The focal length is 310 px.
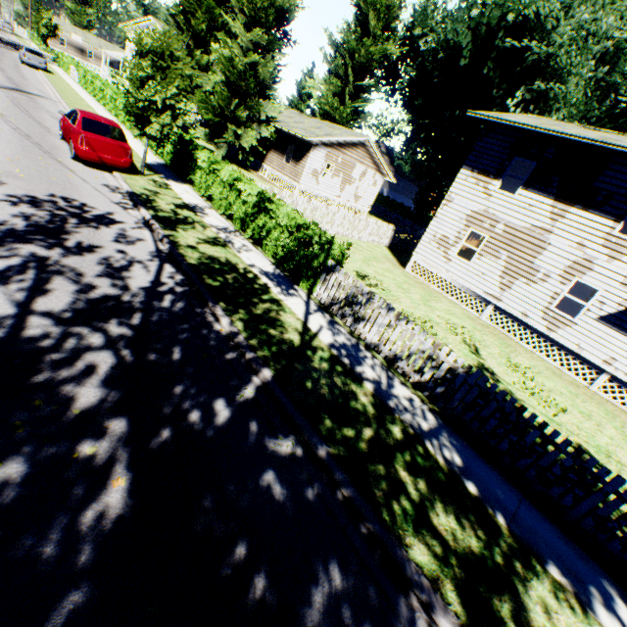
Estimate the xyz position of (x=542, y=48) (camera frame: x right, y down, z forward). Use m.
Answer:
(14.82, -17.17, 20.31)

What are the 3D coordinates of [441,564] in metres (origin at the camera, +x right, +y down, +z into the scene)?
(1.56, 3.07, 3.84)

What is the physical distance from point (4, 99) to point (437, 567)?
24.8 m

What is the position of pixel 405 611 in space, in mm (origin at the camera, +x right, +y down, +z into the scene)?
(980, 3193, 3355)

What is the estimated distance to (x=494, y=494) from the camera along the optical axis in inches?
207

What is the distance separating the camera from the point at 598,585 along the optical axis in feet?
14.8

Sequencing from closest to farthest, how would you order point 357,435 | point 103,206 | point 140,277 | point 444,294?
1. point 357,435
2. point 140,277
3. point 103,206
4. point 444,294

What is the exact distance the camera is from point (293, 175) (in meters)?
26.9

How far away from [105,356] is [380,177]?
1272 inches

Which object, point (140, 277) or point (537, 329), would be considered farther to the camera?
point (537, 329)

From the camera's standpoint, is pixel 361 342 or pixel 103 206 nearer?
pixel 361 342

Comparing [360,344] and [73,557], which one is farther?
[360,344]

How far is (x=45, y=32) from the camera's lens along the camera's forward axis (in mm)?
57688

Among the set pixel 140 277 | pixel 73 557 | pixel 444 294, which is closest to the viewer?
pixel 73 557

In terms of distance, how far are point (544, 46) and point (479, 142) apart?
44.1ft

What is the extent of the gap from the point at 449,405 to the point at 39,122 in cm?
2045

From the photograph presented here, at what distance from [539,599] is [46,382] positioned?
6.78m

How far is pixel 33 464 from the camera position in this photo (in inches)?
124

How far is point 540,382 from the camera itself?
11.2 metres

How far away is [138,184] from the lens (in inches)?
475

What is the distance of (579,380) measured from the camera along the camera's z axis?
517 inches

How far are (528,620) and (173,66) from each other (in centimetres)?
1677

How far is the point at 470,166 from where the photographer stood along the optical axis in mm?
15852
